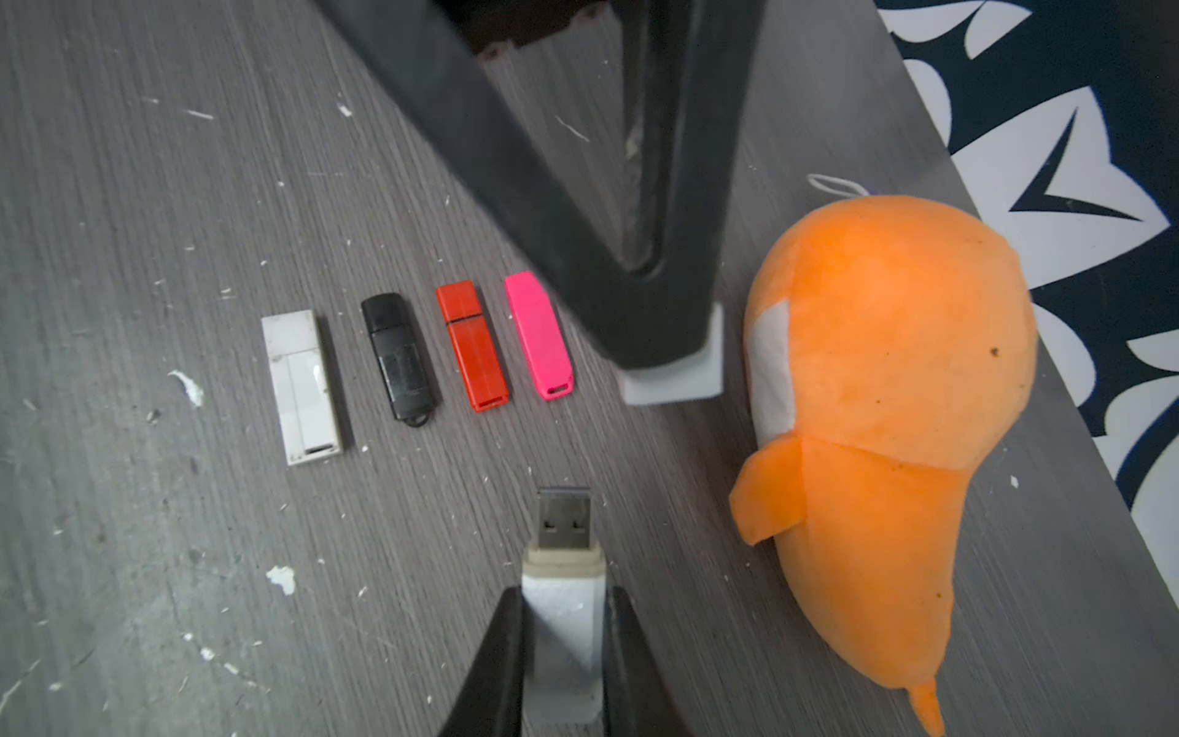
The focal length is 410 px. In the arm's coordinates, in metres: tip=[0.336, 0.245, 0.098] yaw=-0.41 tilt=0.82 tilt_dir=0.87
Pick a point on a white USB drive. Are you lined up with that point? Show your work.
White USB drive: at (562, 567)
Spot straight below the gripper: (570, 607)
Gap right in the image ≈ -0.004 m
Gap up in the image ≈ 0.009 m
Image right, in the arm's axes = (cos(yaw), sin(yaw)) = (cos(-0.41), sin(-0.41)) = (0.917, -0.399)
Image up, in the arm's axes = (-sin(yaw), cos(yaw)) = (0.399, 0.917)
Move = gap right × image right + gap up × image up = -0.004 × (0.917, -0.399) + 0.009 × (0.399, 0.917) = (0.000, 0.010) m
Target = tip + move = (0.336, 0.245) + (0.000, 0.010) = (0.336, 0.255) m
Length of the move = √(0.000² + 0.010²) = 0.010 m
Lined up (within 0.02 m)? 0.010 < 0.02, so yes
